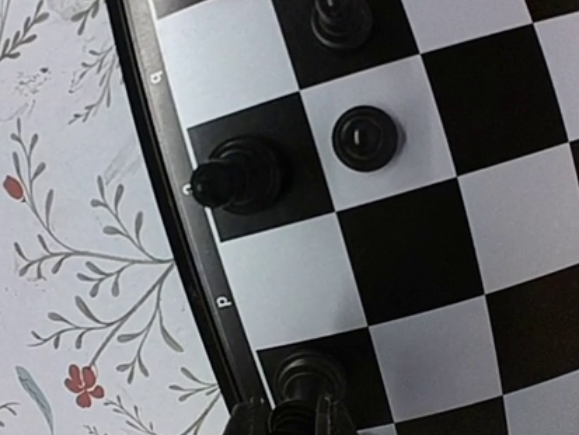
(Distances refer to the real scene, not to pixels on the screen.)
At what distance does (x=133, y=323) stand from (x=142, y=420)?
1.55 inches

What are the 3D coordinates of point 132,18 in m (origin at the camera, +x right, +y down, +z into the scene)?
(-0.044, -0.055, 0.121)

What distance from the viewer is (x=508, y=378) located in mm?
118

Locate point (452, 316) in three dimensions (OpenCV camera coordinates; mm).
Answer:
(42, 26, 118)

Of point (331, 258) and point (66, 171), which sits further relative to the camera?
point (66, 171)

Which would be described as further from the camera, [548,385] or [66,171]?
[66,171]

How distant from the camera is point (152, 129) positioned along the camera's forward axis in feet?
0.406

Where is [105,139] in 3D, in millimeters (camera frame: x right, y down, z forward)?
(-59, -24, 145)

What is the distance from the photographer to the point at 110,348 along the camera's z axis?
157mm

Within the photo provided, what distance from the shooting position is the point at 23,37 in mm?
145

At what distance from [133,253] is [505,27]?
0.128 meters

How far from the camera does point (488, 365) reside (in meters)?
0.118

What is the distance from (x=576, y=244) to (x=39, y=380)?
0.192 m

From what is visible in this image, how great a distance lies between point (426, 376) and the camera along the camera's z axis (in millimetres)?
122

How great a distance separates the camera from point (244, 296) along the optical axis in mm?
127

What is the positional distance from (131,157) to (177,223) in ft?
0.110

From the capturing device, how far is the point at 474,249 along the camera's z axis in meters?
0.115

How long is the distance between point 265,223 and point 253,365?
4.1cm

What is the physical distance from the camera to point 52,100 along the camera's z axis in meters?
0.147

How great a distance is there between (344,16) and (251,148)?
0.125 feet

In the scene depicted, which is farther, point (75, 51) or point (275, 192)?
point (75, 51)
